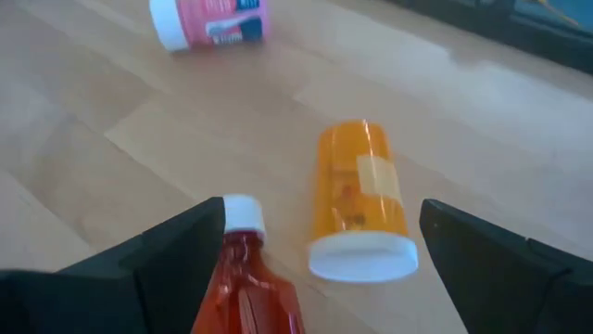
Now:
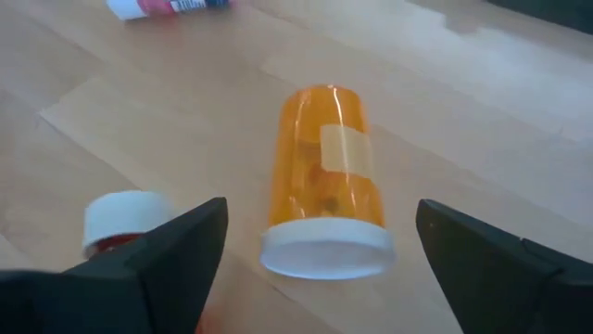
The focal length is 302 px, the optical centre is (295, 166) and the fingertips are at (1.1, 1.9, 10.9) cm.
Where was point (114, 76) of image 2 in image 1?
[165, 103]
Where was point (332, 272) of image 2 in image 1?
[367, 276]
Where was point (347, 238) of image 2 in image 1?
[381, 247]
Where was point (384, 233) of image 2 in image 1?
[409, 242]
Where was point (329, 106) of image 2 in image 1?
[362, 139]
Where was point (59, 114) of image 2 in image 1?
[120, 136]
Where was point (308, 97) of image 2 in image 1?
[343, 131]
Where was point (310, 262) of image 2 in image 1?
[350, 267]
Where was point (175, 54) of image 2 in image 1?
[217, 84]
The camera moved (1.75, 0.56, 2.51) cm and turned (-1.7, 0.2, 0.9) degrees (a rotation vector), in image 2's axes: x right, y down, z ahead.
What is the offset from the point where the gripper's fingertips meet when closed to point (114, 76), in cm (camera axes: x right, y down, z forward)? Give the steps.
Same point in image 1: (165, 103)
Lens distortion: small
Corrected for the turn = (165, 103) rotated by (1.7, -0.2, -0.9) degrees = (162, 96)
Parallax in x = 162 - 114 = 48 px
Pixels from centre = 162 - 295 = -133 px
Depth = (focal length * move right - pixels from centre * move ahead) / parallax = (302 * 1.75 - (-133) * 2.51) / 48 = (528.5 - (-333.83)) / 48 = 862.33 / 48 = 18.0 cm
Right of the camera = (x - centre x) * depth / focal length = (114 - 295) * 18.0 / 302 = -10.8 cm
Down from the camera = (y - centre y) * depth / focal length = (76 - 166) * 18.0 / 302 = -5.4 cm
From the fingertips = (right, down, depth) - fingertips = (-10.8, -5.4, 18.0) - (1.1, 1.9, 10.9) = (-11.9, -7.3, 7.1) cm
Would closing now pinch that exact spot? no
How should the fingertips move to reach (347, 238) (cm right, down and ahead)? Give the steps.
Same point in image 1: (381, 247)
Lens distortion: small
Corrected for the turn = (381, 247) rotated by (1.7, -0.2, -0.9) degrees = (380, 236)
Parallax in x = 380 - 347 = 33 px
Pixels from centre = 380 - 295 = 85 px
Depth = (focal length * move right - pixels from centre * move ahead) / parallax = (302 * 1.75 - 85 * 2.51) / 33 = (528.5 - 213.35) / 33 = 315.15 / 33 = 9.5 cm
Right of the camera = (x - centre x) * depth / focal length = (347 - 295) * 9.5 / 302 = 1.6 cm
Down from the camera = (y - centre y) * depth / focal length = (238 - 166) * 9.5 / 302 = 2.3 cm
From the fingertips = (right, down, depth) - fingertips = (1.6, 2.3, 9.5) - (1.1, 1.9, 10.9) = (0.5, 0.4, -1.4) cm
Would closing now pinch that exact spot? yes
